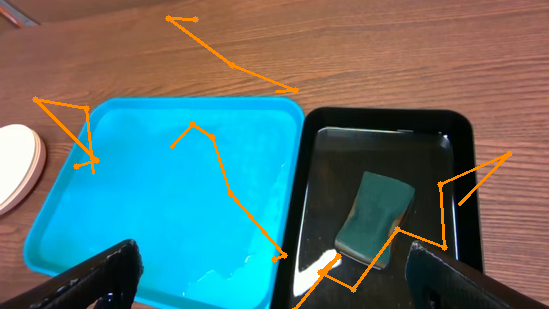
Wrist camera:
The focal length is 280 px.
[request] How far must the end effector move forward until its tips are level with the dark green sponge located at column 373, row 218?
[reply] 7 inches.
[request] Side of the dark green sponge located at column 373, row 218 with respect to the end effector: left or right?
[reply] Right.
